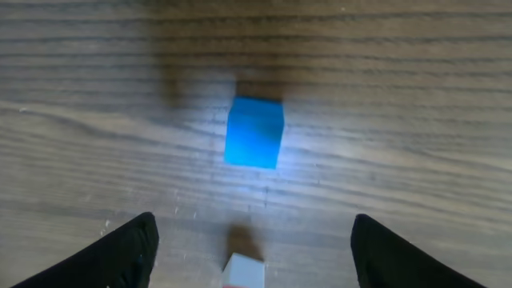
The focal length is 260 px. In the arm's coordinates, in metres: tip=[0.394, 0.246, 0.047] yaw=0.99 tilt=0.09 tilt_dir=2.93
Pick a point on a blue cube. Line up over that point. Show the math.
Blue cube: at (255, 131)
Spot straight below the gripper: (260, 154)
Gap right in the picture ≈ -0.003 m
Gap up in the picture ≈ 0.026 m
Picture right, in the arm's axes = (cos(yaw), sin(yaw)) = (cos(0.99), sin(0.99)) = (0.549, 0.836)
Picture up, in the arm's axes = (-sin(yaw), cos(yaw)) = (-0.836, 0.549)
Move = gap right × picture right + gap up × picture up = -0.003 × (0.549, 0.836) + 0.026 × (-0.836, 0.549) = (-0.023, 0.012) m
Target = tip + move = (0.394, 0.246) + (-0.023, 0.012) = (0.371, 0.258) m
Distance to move = √((-0.023)² + 0.012²) = 0.026 m
Lined up before the move (within 0.02 m)? 0.026 ≥ 0.02, so no
